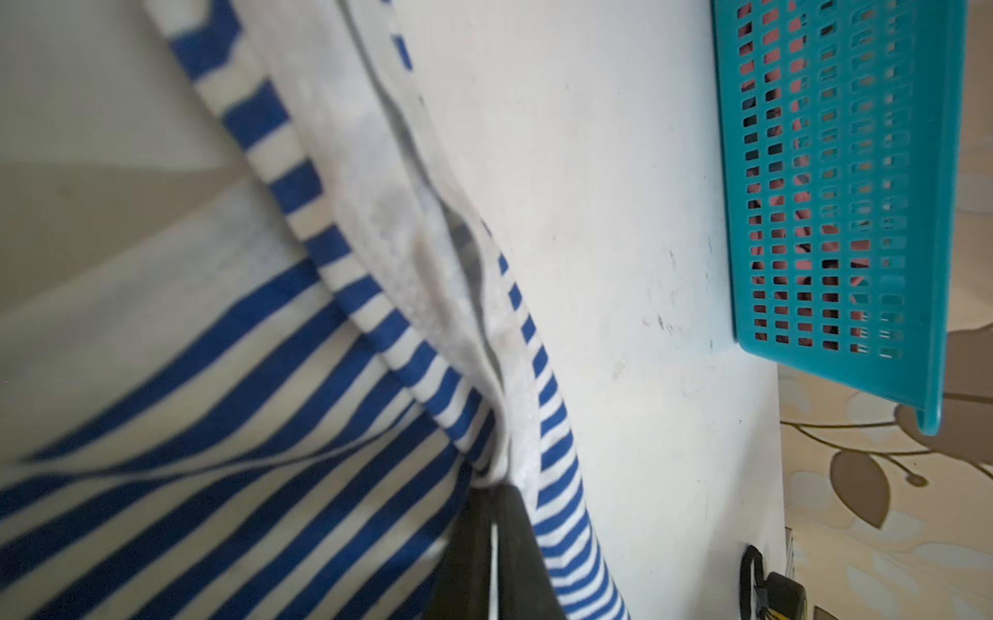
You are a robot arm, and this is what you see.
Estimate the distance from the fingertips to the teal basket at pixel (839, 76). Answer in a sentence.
The gap from the gripper tips to the teal basket is around 28.3 cm.
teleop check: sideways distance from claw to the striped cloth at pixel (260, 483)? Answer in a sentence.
The lateral shift required before the jaws line up with the striped cloth is 4.4 cm to the left.
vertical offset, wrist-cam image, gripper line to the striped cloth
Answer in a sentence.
Viewed through the wrist-mounted camera, the striped cloth is displaced vertically from the gripper's boresight by 3.1 cm up.
